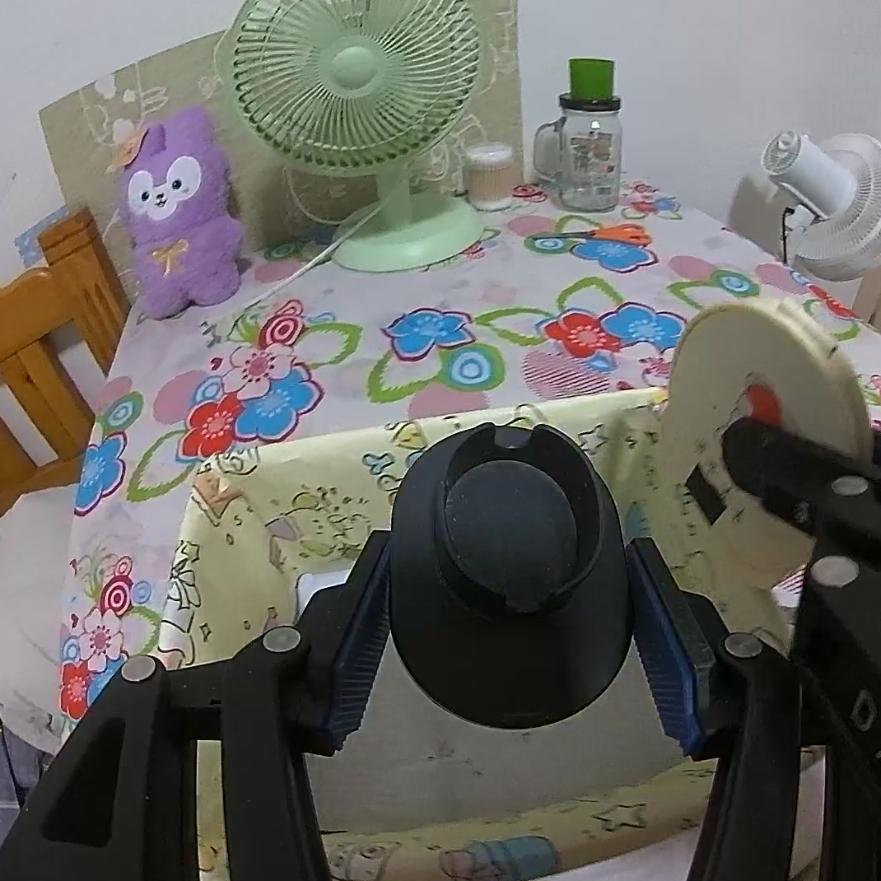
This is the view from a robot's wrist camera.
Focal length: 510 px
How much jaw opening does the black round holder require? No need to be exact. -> 50 mm
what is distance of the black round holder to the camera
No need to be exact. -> 93 mm
